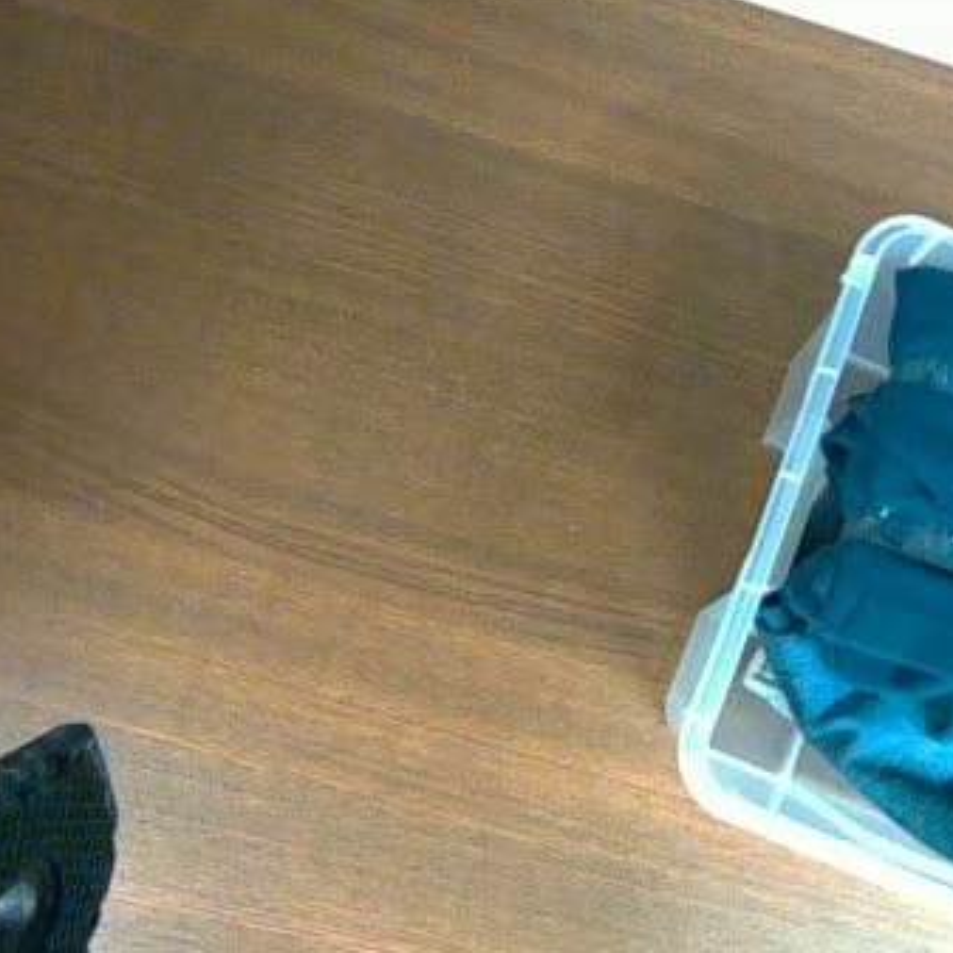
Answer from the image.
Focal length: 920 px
The straight-line distance between the gripper tips and the blue cloth located at <943, 623> is thirty-two centimetres.
